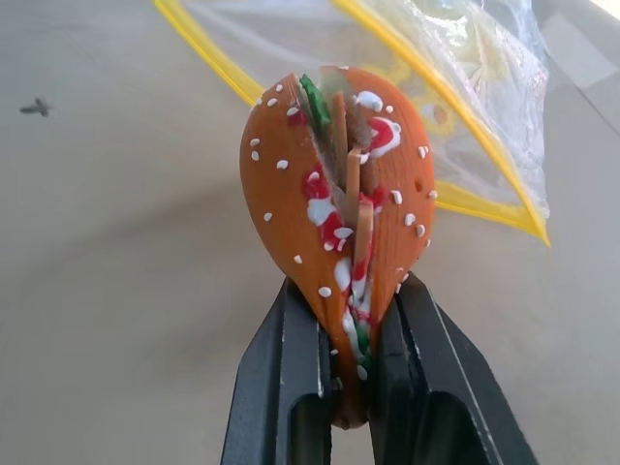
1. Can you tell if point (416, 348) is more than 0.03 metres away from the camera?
Yes.
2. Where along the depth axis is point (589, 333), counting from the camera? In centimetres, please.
Roughly 14.6 centimetres.
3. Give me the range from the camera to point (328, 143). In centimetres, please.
Roughly 7.5 centimetres.
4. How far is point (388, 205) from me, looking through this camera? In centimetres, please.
Roughly 7.1 centimetres.
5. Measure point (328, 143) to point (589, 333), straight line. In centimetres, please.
Roughly 13.9 centimetres.
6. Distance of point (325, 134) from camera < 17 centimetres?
Yes.
